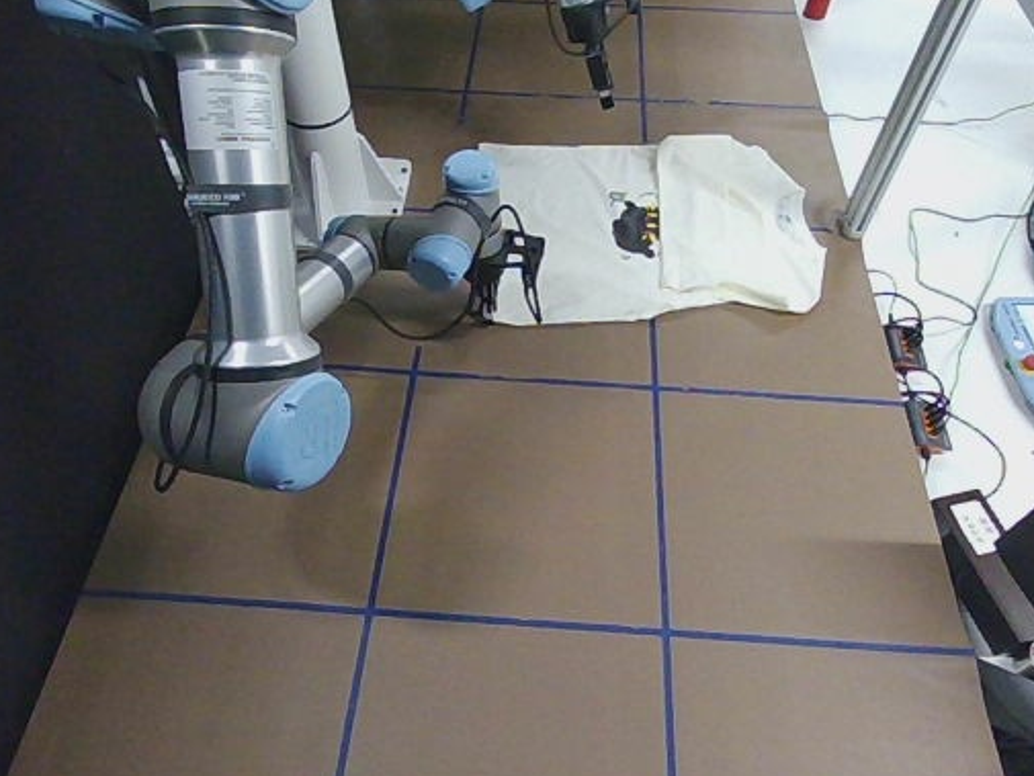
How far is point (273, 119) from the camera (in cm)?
64.7
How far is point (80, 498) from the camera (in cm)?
110.1
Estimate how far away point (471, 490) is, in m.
1.13
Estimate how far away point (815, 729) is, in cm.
93.7
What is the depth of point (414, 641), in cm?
99.9
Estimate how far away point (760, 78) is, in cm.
175.1
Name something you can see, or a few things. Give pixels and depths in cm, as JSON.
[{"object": "far small orange electronics box", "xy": [903, 340], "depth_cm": 138.2}]
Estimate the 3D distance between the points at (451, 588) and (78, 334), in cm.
63.3
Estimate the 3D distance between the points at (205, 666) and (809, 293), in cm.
113.2
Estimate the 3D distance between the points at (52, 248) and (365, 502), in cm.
53.4
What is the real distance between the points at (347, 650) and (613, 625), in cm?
35.3
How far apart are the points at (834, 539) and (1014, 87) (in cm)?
152.1
